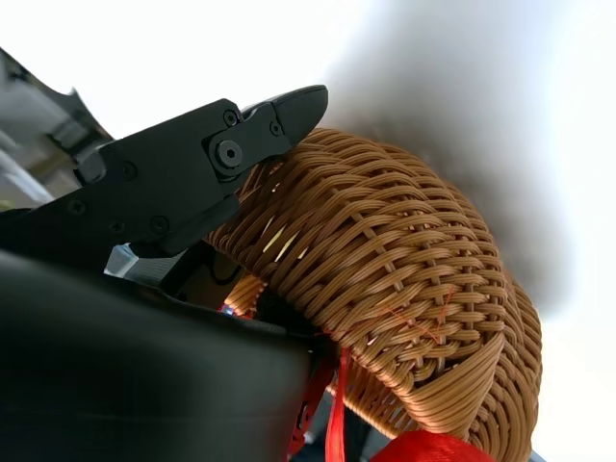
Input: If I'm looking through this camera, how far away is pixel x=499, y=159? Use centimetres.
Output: 16.9 cm.
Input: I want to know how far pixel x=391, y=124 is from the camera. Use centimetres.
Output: 18.6 cm.
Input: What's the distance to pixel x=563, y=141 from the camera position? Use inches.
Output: 5.8 in.
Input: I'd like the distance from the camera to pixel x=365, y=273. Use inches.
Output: 4.6 in.
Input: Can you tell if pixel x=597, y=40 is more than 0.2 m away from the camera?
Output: No.
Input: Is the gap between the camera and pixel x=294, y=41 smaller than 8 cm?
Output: No.
